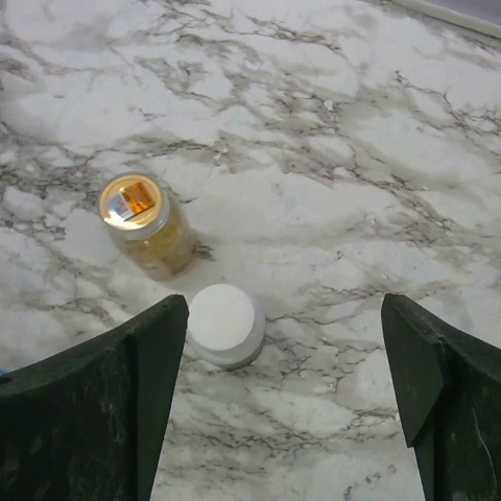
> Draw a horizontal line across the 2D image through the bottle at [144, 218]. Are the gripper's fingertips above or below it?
below
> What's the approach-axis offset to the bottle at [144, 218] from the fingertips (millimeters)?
89 mm
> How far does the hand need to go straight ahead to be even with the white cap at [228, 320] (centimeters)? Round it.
4 cm
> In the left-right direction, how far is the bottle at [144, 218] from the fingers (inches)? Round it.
3 in to the left
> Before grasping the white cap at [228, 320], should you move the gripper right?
no
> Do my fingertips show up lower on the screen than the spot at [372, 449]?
no
